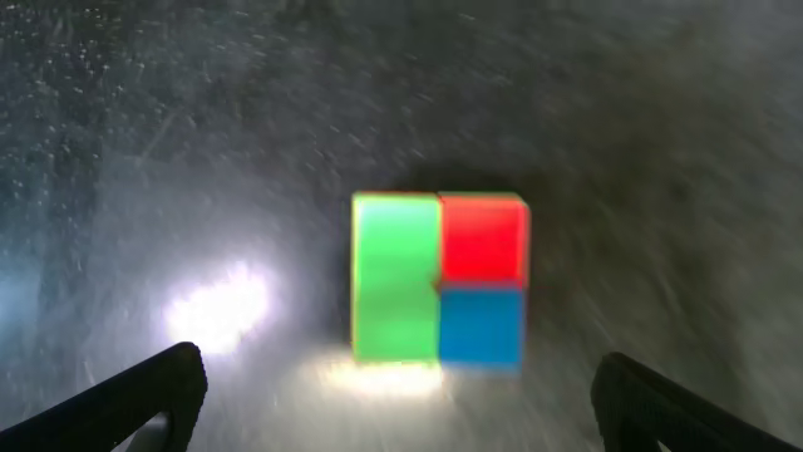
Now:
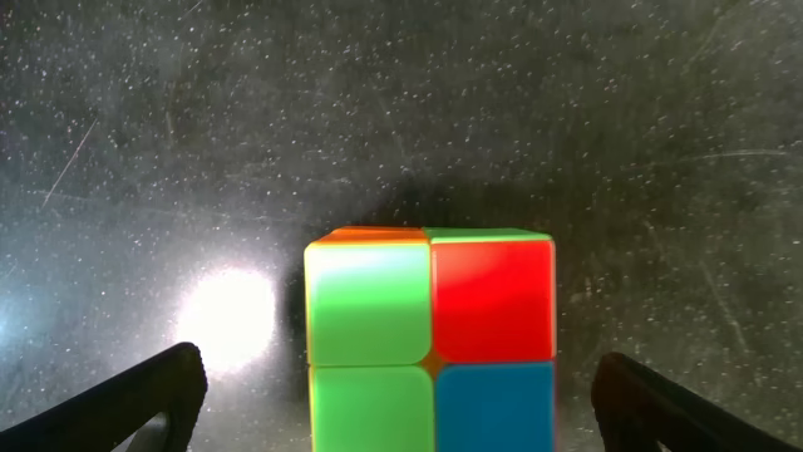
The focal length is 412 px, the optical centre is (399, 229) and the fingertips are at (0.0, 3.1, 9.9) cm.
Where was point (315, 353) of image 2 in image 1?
[358, 268]
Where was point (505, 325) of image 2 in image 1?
[491, 261]
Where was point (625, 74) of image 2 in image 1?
[593, 92]
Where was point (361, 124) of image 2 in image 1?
[388, 119]
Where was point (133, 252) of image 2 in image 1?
[204, 209]
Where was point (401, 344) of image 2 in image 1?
[418, 267]
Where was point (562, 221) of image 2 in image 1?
[541, 202]
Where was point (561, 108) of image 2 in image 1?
[544, 114]
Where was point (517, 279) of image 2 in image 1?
[500, 229]
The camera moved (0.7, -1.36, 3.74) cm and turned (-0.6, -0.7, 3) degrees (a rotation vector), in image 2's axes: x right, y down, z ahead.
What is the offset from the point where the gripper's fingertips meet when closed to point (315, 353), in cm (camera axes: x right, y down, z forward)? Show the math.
In image 1: (358, 268)
Lens distortion: small
Without the rotation = (358, 268) rotated by (0.6, 0.7, -3) degrees = (365, 266)
Parallax in y = 266 − 353 = -87 px
Pixels from centre = 266 − 229 = 37 px
Depth = (focal length × move down − pixels from centre × move ahead) / parallax = (412 × (-1.36) − 37 × 3.74) / (-87) = (-560.32 − 138.38) / (-87) = -698.7 / (-87) = 8.0 cm
Right of the camera = (x − centre x) × depth / focal length = (315 − 399) × 8.0 / 412 = -1.6 cm
Down from the camera = (y − centre y) × depth / focal length = (353 − 229) × 8.0 / 412 = 2.4 cm
From the fingertips = (right, down, depth) − fingertips = (-1.6, 2.4, 8.0) − (0.0, 3.1, 9.9) = (-1.6, -0.7, -1.9) cm
Is that point where the fingertips would close? maybe
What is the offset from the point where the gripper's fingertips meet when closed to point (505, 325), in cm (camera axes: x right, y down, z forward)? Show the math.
In image 1: (491, 261)
Lens distortion: small
Without the rotation = (491, 261) rotated by (0.6, 0.7, -3) degrees = (498, 252)
Parallax in y = 252 − 325 = -73 px
Pixels from centre = 252 − 229 = 23 px
Depth = (focal length × move down − pixels from centre × move ahead) / parallax = (412 × (-1.36) − 23 × 3.74) / (-73) = (-560.32 − 86.02) / (-73) = -646.34 / (-73) = 8.9 cm
Right of the camera = (x − centre x) × depth / focal length = (505 − 399) × 8.9 / 412 = 2.3 cm
Down from the camera = (y − centre y) × depth / focal length = (325 − 229) × 8.9 / 412 = 2.1 cm
From the fingertips = (right, down, depth) − fingertips = (2.3, 2.1, 8.9) − (0.0, 3.1, 9.9) = (2.3, -1.0, -1.0) cm
Is that point where the fingertips would close? maybe
